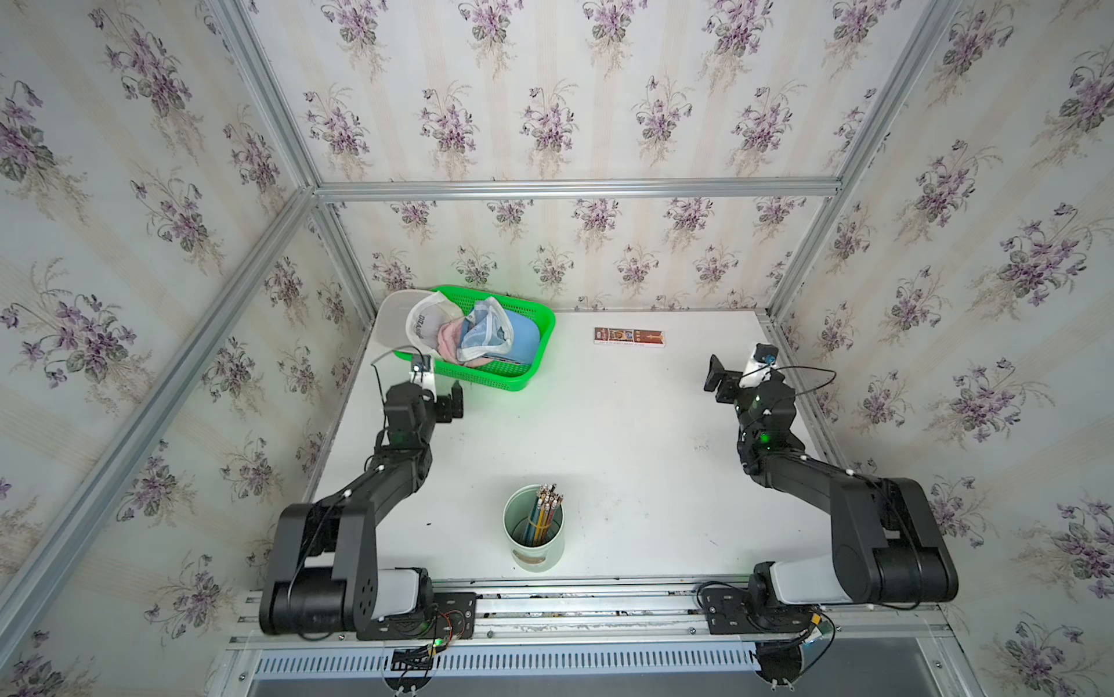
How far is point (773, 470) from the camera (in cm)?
65.0
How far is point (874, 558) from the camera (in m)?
0.437
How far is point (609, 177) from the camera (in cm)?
98.6
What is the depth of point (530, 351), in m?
1.074
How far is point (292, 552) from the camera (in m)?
0.448
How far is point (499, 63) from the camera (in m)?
0.807
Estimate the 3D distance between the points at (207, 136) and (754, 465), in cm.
103.2
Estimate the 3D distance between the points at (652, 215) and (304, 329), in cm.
86.2
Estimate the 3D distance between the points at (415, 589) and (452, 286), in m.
0.773
